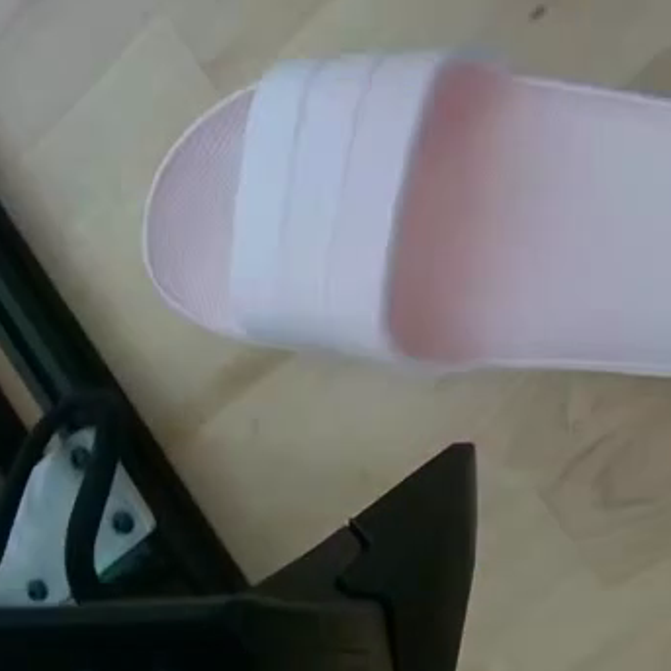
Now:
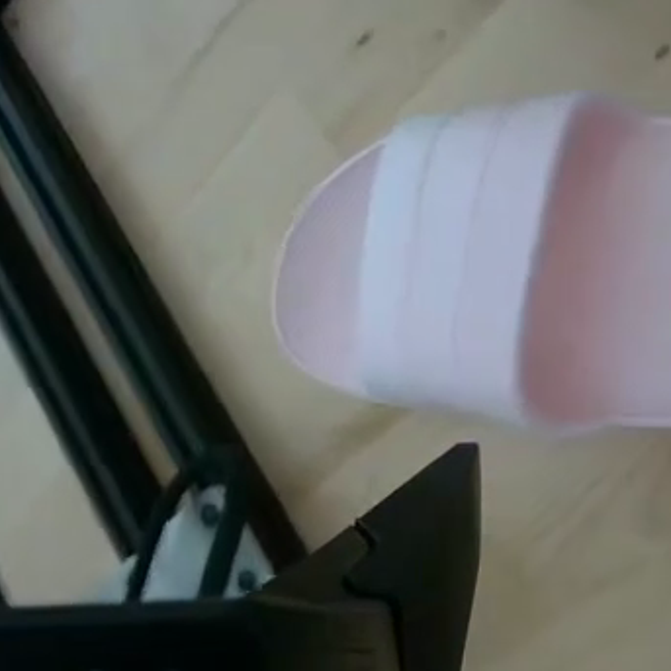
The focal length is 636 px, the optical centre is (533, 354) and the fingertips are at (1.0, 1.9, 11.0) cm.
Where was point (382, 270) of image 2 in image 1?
[257, 213]
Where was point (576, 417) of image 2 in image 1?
[449, 359]
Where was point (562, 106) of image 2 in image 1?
[431, 61]
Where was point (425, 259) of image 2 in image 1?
[300, 203]
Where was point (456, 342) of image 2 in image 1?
[331, 286]
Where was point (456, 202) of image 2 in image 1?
[329, 149]
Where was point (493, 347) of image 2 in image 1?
[366, 290]
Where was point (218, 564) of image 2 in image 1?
[89, 505]
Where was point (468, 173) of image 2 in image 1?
[341, 120]
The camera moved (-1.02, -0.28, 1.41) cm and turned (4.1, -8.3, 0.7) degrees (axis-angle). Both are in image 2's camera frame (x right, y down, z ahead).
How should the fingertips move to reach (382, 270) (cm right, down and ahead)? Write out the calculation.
In image 1: (257, 213)
Lens distortion: small, but there's too little parallax to triangulate reliably
Depth ≈ 18.5 cm
Right of the camera = (x − centre x) × depth ÷ focal length = (382 − 533) × 18.5 ÷ 636 = -4.4 cm
Down from the camera = (y − centre y) × depth ÷ focal length = (270 − 354) × 18.5 ÷ 636 = -2.4 cm
Offset = (right, down, depth) − fingertips = (-4.4, -2.4, 18.5) − (1.0, 1.9, 11.0) = (-5.4, -4.3, 7.5) cm
Between the fingers? no
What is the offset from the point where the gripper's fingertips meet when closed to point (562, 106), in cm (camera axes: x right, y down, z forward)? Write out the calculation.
In image 1: (431, 61)
Lens distortion: small
With the camera's turn undone = (431, 61) rotated by (-4.1, 8.3, -0.7) degrees = (522, 118)
Disparity in x = 522 − 562 = -40 px
Pixels from centre = 522 − 533 = -11 px
Depth = (focal length × move right − pixels from centre × move ahead) ÷ disparity = (636 × (-1.02) − (-11) × 1.41) ÷ (-40) = (-648.72 − (-15.51)) ÷ (-40) = -633.21 ÷ (-40) = 15.8 cm
Right of the camera = (x − centre x) × depth ÷ focal length = (562 − 533) × 15.8 ÷ 636 = 0.7 cm
Down from the camera = (y − centre y) × depth ÷ focal length = (106 − 354) × 15.8 ÷ 636 = -6.2 cm
Offset = (right, down, depth) − fingertips = (0.7, -6.2, 15.8) − (1.0, 1.9, 11.0) = (-0.3, -8.1, 4.8) cm
Between the fingers? no
